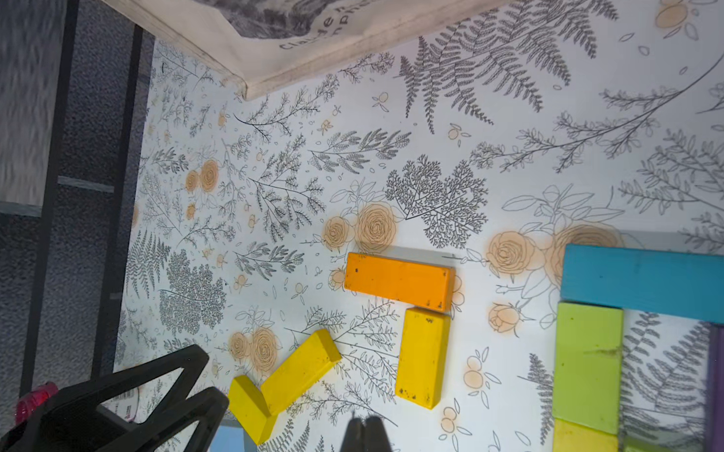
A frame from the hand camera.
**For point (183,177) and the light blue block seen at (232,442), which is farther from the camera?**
point (183,177)

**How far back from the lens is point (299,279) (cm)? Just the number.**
31.6

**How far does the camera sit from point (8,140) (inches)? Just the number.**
18.4

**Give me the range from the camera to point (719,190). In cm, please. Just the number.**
16.6

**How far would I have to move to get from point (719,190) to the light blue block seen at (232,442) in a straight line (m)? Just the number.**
0.411

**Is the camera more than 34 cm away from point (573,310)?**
No

